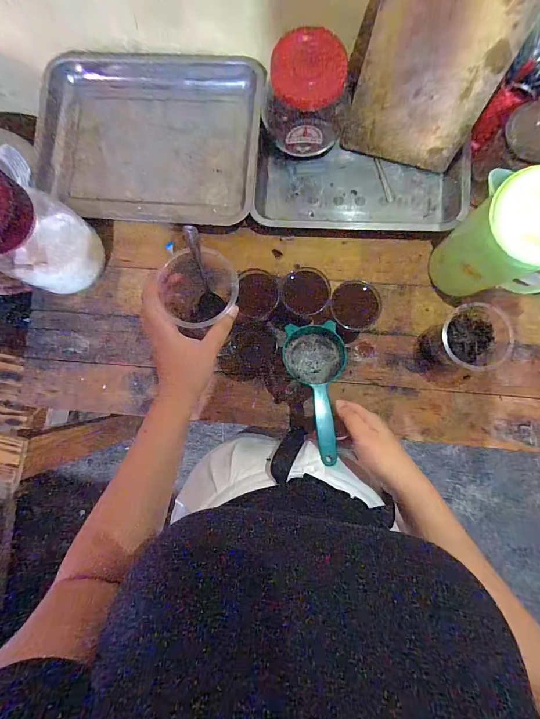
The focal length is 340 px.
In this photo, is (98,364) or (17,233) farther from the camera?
(98,364)

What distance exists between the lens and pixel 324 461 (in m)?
0.41

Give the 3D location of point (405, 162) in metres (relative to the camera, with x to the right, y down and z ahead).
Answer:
(0.225, -0.327, 0.557)

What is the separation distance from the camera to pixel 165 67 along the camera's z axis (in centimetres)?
60.3

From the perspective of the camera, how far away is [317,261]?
22.73 inches

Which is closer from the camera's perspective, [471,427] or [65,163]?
[471,427]

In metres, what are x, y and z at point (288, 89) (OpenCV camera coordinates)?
(0.026, -0.380, 0.472)

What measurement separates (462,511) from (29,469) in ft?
4.51

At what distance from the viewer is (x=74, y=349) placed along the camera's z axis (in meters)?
0.58

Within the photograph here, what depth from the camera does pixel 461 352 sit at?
0.47m

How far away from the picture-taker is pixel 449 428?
0.55 metres

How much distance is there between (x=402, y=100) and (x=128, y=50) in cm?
49.3

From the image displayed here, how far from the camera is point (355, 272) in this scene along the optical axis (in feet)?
1.88

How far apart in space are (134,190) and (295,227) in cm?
28.8

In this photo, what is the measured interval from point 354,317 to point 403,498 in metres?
0.24

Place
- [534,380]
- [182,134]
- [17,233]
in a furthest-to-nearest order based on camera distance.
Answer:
[182,134] > [534,380] > [17,233]

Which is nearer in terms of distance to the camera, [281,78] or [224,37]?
[281,78]

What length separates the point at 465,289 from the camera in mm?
475

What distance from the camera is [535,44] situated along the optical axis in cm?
45.7

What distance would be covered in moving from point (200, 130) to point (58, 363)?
479 mm

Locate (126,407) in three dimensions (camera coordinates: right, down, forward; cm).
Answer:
(-24.9, 8.3, 58.3)

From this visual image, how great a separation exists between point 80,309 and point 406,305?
558 mm

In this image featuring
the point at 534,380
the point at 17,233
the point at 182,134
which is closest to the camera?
the point at 17,233
